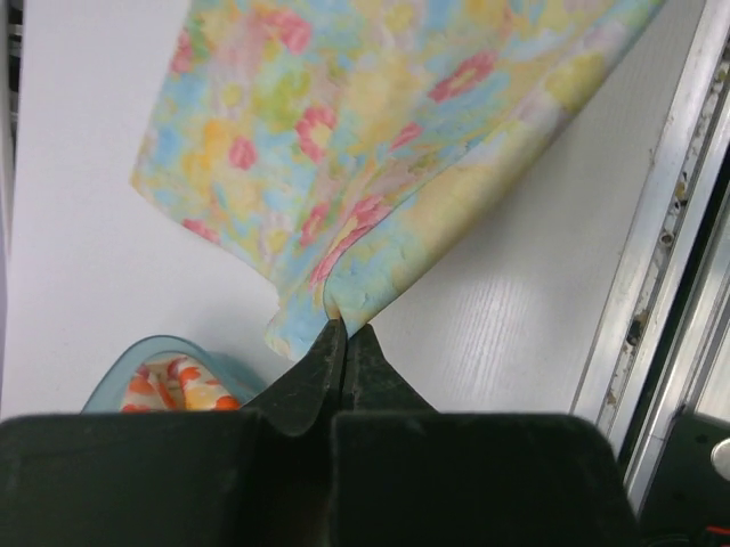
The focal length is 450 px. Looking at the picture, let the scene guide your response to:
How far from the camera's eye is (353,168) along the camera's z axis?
1.112ft

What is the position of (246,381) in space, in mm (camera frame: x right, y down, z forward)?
(-114, 95, 419)

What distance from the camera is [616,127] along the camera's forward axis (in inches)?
10.76

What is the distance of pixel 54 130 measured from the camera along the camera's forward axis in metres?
0.51

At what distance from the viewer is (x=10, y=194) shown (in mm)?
561

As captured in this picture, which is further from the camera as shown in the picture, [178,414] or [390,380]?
[390,380]

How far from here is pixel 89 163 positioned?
48.8 cm

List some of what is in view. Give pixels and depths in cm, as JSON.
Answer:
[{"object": "cloth", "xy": [376, 127], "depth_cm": 32.9}]

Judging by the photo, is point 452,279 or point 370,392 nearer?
point 370,392

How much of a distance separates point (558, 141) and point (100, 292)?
488 millimetres

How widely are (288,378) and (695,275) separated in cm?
27.2

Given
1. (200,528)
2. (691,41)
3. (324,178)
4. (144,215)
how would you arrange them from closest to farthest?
(200,528)
(691,41)
(324,178)
(144,215)

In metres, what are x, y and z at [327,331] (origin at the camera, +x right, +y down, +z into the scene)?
(-0.012, 0.015, 0.128)

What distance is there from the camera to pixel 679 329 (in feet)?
0.88

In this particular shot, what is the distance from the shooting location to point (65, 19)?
1.584ft

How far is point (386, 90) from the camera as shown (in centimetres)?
32.4

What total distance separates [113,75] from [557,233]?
0.46 m

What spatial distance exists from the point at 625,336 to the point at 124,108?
0.50 meters
